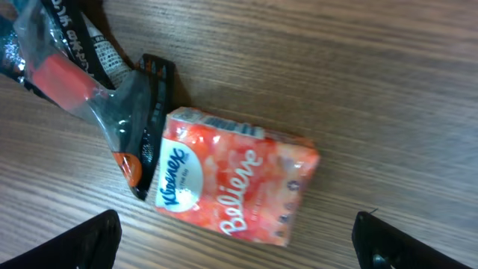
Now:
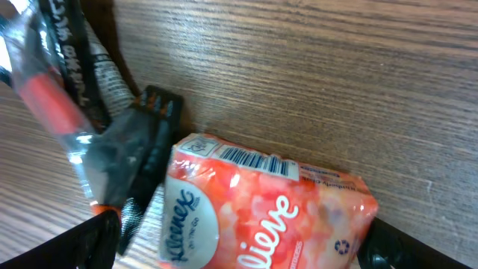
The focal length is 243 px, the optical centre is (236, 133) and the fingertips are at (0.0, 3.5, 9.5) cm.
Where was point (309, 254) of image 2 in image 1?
[270, 191]
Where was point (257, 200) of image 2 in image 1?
[232, 153]
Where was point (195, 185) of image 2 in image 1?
[184, 144]
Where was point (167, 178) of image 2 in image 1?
[162, 140]
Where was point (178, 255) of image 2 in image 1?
[171, 200]
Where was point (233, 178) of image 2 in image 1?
[214, 138]
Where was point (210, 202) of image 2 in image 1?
[197, 156]
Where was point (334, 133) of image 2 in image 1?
[292, 107]
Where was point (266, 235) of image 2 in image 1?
[238, 179]
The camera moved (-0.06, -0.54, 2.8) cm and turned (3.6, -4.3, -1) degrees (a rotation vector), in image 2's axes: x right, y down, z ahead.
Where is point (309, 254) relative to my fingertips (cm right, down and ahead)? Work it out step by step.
Same point in image 1: (270, 191)
Lens distortion: small
Corrected for the turn = (270, 191) rotated by (-3.6, 4.3, 1) degrees = (288, 209)
Disparity in y = 209 - 254 = -45 px
Pixels from centre = 209 - 133 = 76 px
Depth = (focal length * move down - pixels from centre * move ahead) / disparity = (243 * (-0.54) - 76 * 2.8) / (-45) = (-131.22 - 212.8) / (-45) = -344.02 / (-45) = 7.6 cm
Right of the camera = (x - centre x) * depth / focal length = (309 - 236) * 7.6 / 243 = 2.3 cm
Down from the camera = (y - centre y) * depth / focal length = (254 - 133) * 7.6 / 243 = 3.8 cm
From the fingertips = (right, down, depth) - fingertips = (2.3, 3.8, 7.6) - (0.0, 3.5, 9.5) = (2.3, 0.3, -1.9) cm
Would closing now pinch that exact spot? maybe
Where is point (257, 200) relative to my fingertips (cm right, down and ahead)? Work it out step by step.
Same point in image 1: (232, 153)
Lens distortion: small
Corrected for the turn = (232, 153) rotated by (-3.6, 4.3, 1) degrees = (250, 169)
Disparity in y = 169 - 200 = -31 px
Pixels from centre = 169 - 133 = 36 px
Depth = (focal length * move down - pixels from centre * move ahead) / disparity = (243 * (-0.54) - 36 * 2.8) / (-31) = (-131.22 - 100.8) / (-31) = -232.02 / (-31) = 7.5 cm
Right of the camera = (x - centre x) * depth / focal length = (257 - 236) * 7.5 / 243 = 0.6 cm
Down from the camera = (y - centre y) * depth / focal length = (200 - 133) * 7.5 / 243 = 2.1 cm
From the fingertips = (right, down, depth) - fingertips = (0.6, 2.1, 7.5) - (0.0, 3.5, 9.5) = (0.6, -1.4, -2.0) cm
Would closing now pinch that exact spot? no
